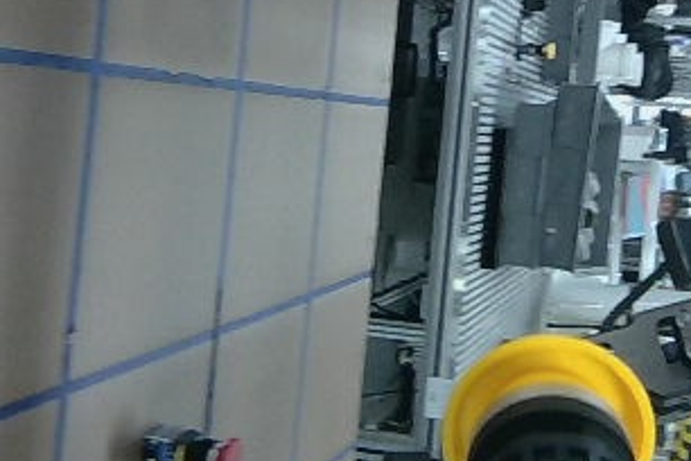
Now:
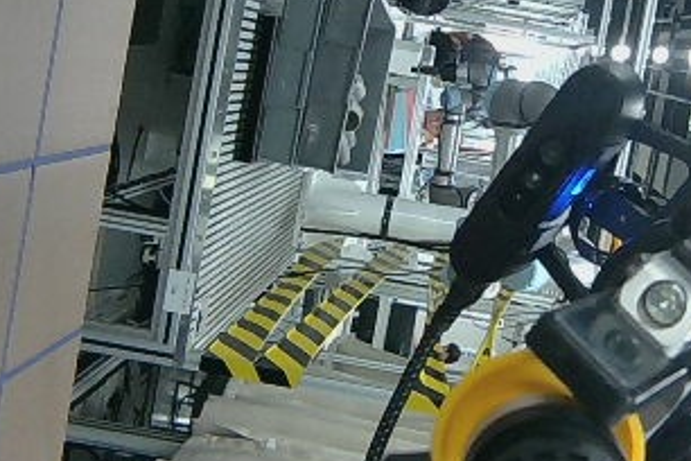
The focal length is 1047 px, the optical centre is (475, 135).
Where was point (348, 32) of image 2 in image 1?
[578, 135]
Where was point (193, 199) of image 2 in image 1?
[444, 309]
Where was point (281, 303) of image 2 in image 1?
hidden
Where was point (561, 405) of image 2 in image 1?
moved
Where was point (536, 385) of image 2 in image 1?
moved
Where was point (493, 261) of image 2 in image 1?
moved
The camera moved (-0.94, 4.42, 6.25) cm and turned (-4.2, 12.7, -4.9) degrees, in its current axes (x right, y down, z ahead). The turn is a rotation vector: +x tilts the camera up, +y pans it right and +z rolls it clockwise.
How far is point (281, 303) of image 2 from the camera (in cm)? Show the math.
Match in image 1: hidden, so can't triangulate
Depth ~ 264.9 cm
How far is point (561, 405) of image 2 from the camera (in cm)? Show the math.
Match in image 1: it moved, so can't triangulate
Depth ~ 18.9 cm
